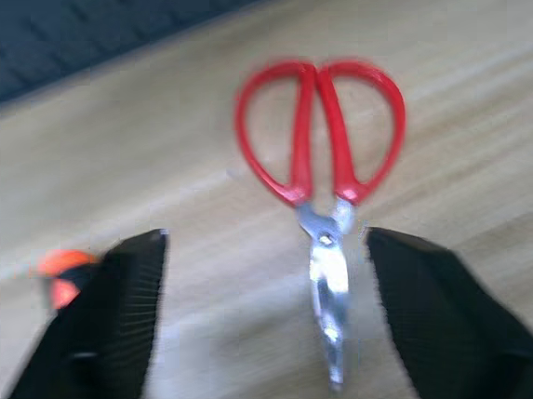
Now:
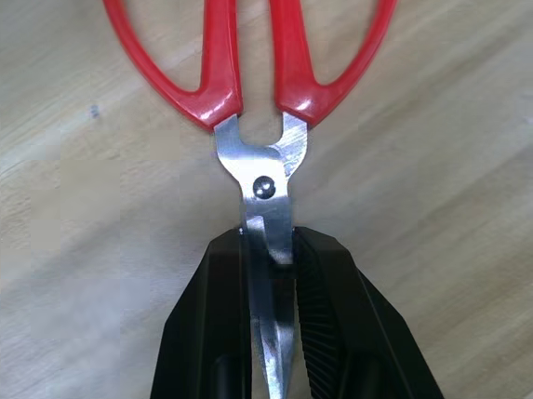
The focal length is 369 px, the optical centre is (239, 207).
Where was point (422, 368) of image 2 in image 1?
on the gripper
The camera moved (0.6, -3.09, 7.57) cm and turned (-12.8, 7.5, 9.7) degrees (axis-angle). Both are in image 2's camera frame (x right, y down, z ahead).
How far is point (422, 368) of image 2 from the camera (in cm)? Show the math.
Same point in image 1: it moves with the camera, so can't triangulate
Depth by eye ≈ 6.0 cm
